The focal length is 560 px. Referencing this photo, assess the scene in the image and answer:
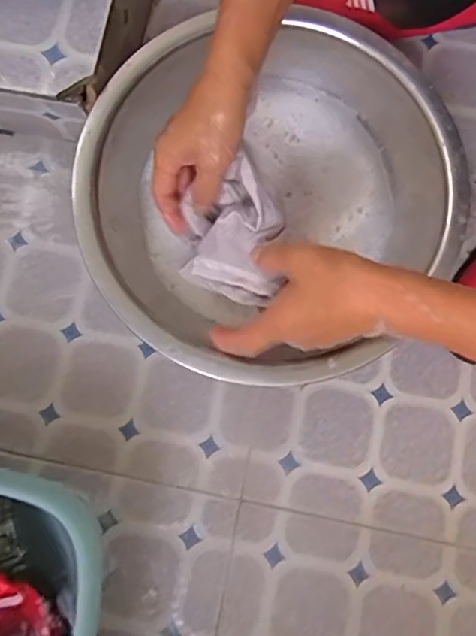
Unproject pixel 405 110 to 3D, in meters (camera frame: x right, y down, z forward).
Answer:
(0.155, -0.192, 0.488)

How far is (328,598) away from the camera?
53.5cm

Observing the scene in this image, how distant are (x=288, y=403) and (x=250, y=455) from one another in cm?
5.8

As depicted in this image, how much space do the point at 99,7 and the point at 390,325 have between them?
0.359m

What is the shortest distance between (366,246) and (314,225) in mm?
54

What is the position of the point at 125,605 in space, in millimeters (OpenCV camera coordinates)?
(-95, 238, 539)

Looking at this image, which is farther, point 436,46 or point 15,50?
point 436,46

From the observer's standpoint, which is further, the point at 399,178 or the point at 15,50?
the point at 399,178

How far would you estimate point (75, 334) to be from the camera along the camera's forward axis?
0.550m

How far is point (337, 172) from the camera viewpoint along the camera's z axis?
532 mm

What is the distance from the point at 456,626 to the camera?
1.733 feet

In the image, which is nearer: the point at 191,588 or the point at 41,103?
the point at 41,103

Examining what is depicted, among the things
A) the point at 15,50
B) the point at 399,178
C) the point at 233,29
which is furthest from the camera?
the point at 399,178

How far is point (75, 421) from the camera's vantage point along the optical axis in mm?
544

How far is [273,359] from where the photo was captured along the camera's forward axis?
0.456m

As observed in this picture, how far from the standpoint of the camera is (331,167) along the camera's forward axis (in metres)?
0.532

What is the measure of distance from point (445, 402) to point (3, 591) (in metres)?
0.383

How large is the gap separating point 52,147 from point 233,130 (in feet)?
0.791

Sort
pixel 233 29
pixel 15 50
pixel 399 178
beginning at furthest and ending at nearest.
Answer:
pixel 399 178 > pixel 15 50 > pixel 233 29

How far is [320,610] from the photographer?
1.754 feet

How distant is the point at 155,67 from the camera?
47.2cm

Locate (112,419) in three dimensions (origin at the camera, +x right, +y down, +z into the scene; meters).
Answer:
(-0.115, 0.087, 0.543)

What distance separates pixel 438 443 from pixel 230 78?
37.5 cm
